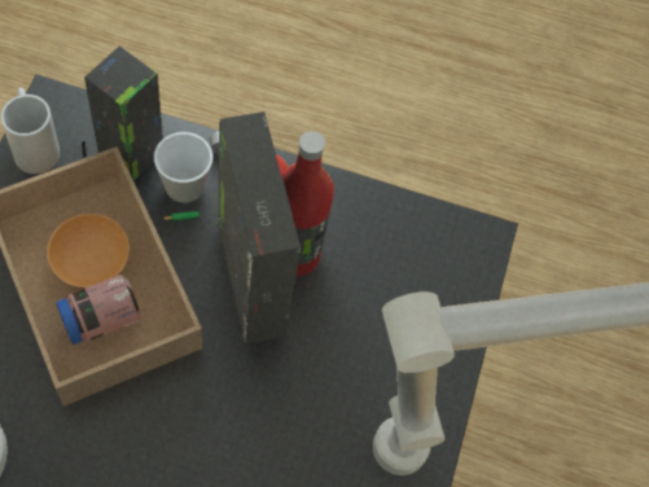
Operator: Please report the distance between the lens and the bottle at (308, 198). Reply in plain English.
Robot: The camera is separated from the bottle at (308, 198) by 1.30 m.
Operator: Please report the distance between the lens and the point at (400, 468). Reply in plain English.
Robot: The camera is separated from the point at (400, 468) by 1.35 m.
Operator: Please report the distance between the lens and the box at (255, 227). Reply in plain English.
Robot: The camera is separated from the box at (255, 227) by 1.20 m.
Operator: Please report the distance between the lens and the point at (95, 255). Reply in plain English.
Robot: The camera is separated from the point at (95, 255) by 1.46 m.
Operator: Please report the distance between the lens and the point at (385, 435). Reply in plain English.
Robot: The camera is separated from the point at (385, 435) by 1.36 m.
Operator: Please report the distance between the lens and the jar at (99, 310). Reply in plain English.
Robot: The camera is separated from the jar at (99, 310) by 1.36 m.
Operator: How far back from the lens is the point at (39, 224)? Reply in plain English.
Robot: The point at (39, 224) lies at roughly 1.48 m from the camera.
